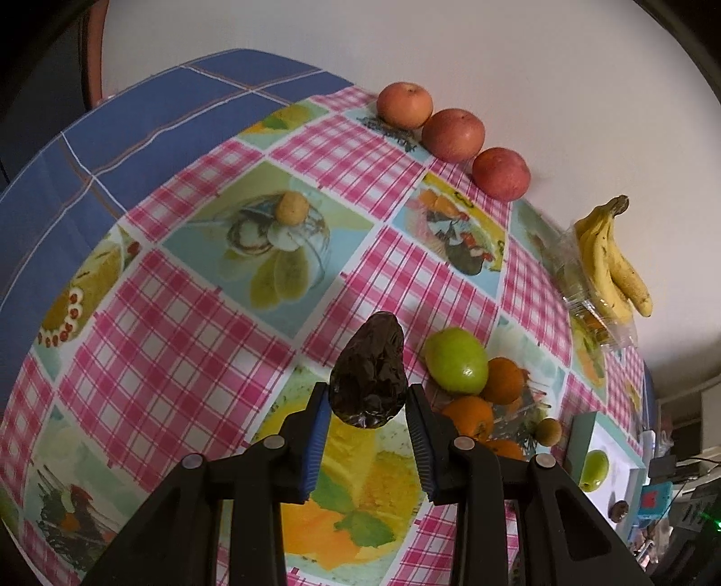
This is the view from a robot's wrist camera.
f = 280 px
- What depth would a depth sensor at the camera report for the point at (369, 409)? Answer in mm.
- 100 millimetres
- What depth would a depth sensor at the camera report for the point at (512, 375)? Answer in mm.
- 174 millimetres
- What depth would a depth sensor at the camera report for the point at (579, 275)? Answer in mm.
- 250 millimetres
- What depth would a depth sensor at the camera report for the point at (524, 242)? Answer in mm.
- 301 millimetres
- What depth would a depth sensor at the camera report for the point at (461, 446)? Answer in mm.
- 72 millimetres
